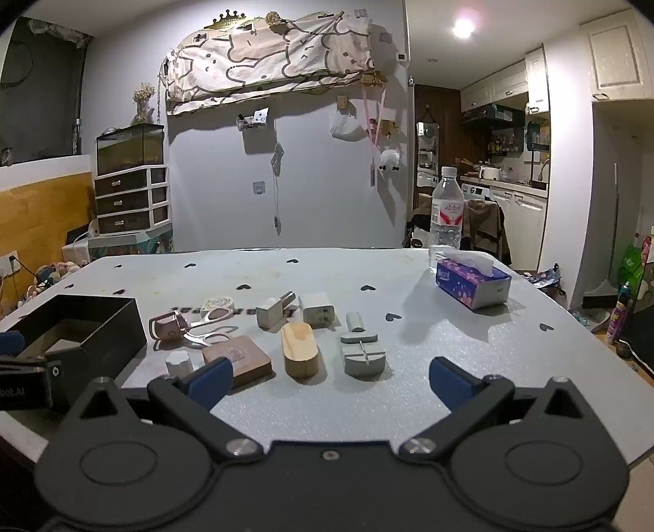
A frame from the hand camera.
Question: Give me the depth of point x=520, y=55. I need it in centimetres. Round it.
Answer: 145 cm or so.

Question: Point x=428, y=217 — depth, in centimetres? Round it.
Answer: The camera is 122 cm from point x=428, y=217.

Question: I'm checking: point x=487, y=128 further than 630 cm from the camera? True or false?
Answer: False

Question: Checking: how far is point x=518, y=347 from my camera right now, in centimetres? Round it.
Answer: Its depth is about 35 cm.

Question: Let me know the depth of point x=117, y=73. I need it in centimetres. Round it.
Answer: About 100 cm.

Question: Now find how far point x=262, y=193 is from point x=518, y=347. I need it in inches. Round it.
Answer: They're about 47 in apart.

